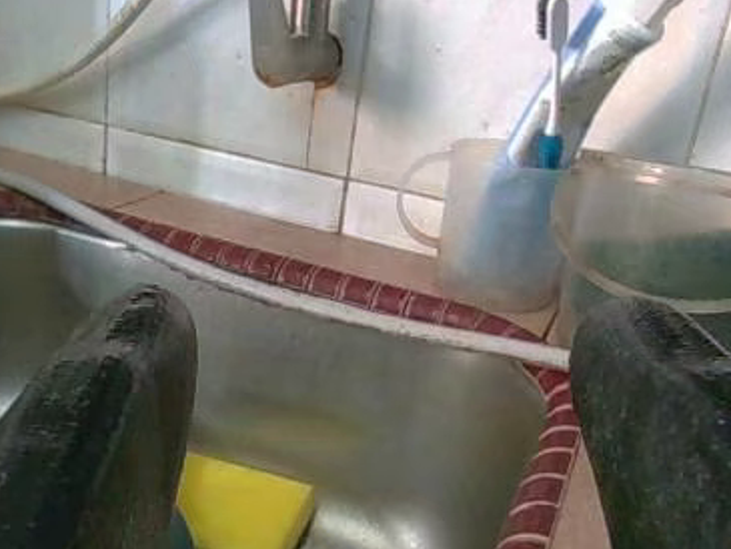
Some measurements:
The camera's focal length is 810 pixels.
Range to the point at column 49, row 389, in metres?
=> 0.068
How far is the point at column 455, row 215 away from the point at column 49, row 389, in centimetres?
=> 37.7
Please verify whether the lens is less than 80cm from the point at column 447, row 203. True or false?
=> True.
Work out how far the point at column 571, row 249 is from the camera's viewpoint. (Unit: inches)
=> 14.5
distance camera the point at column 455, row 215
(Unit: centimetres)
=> 43.6
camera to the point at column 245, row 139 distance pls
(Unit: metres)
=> 0.535
